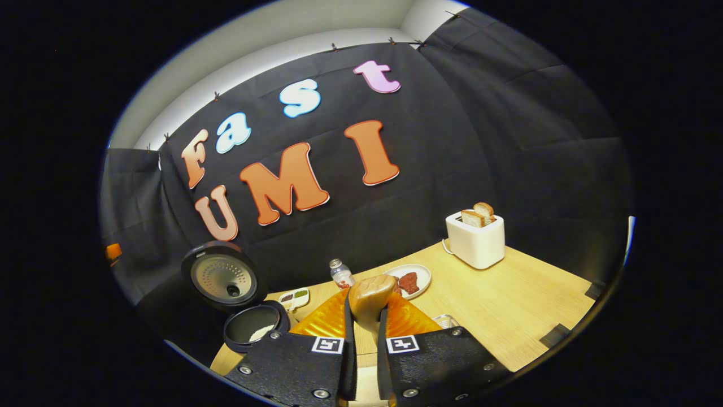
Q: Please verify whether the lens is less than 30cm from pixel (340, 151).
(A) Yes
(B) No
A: (B) No
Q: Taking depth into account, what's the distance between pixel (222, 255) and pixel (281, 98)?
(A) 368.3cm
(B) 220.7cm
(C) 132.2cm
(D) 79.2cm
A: (D) 79.2cm
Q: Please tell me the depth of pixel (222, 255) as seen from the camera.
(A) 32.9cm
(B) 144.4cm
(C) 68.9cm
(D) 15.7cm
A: (A) 32.9cm
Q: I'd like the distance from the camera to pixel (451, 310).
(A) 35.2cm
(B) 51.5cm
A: (A) 35.2cm
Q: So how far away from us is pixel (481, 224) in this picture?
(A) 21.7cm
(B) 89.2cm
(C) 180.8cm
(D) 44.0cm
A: (D) 44.0cm
